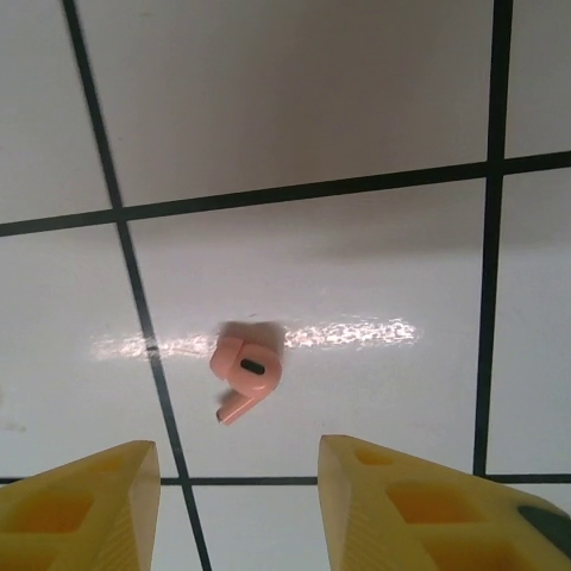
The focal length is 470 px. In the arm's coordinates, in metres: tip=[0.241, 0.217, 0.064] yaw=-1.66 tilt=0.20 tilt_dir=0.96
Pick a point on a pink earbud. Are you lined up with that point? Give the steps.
Pink earbud: pixel (249, 368)
Where the gripper would land: (263, 353)
Error right in the image ≈ -0.005 m
Error up in the image ≈ -0.004 m
Image right, in the arm's axes = (cos(yaw), sin(yaw)) = (cos(-1.66), sin(-1.66)) = (-0.089, -0.996)
Image up, in the arm's axes = (-sin(yaw), cos(yaw)) = (0.996, -0.089)
Move = error right * image right + error up * image up = -0.005 * (-0.089, -0.996) + (-0.004) * (0.996, -0.089) = (-0.004, 0.005) m
Goal = tip + move = (0.241, 0.217) + (-0.004, 0.005) = (0.237, 0.222) m
Distance to move = sqrt((-0.004)^2 + 0.005^2) = 0.006 m
Lined up (within 0.02 m)? 0.006 < 0.02, so yes
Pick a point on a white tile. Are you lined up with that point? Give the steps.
White tile: pixel (244, 94)
Where the gripper would land: (263, 353)
Error right in the image ≈ -0.006 m
Error up in the image ≈ 0.069 m
Image right, in the arm's axes = (cos(yaw), sin(yaw)) = (cos(-1.66), sin(-1.66)) = (-0.089, -0.996)
Image up, in the arm's axes = (-sin(yaw), cos(yaw)) = (0.996, -0.089)
Move = error right * image right + error up * image up = -0.006 * (-0.089, -0.996) + 0.069 * (0.996, -0.089) = (0.069, 0.000) m
Goal = tip + move = (0.241, 0.217) + (0.069, 0.000) = (0.310, 0.217) m
Distance to move = sqrt(0.069^2 + 0.000^2) = 0.069 m
Lined up (within 0.02 m)? 0.069 >= 0.02, so no
